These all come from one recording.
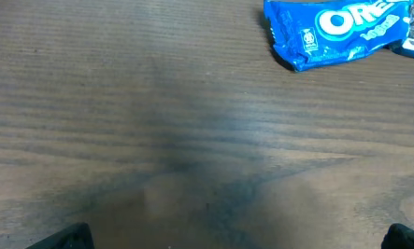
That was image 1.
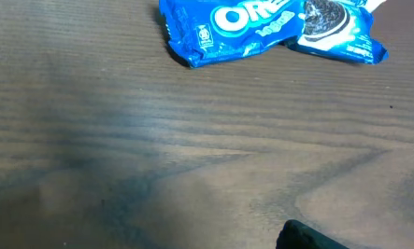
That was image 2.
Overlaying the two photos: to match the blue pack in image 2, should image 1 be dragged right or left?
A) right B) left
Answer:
B)
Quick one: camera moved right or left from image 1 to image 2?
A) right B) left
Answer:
A)
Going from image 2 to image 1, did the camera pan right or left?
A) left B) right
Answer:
A)
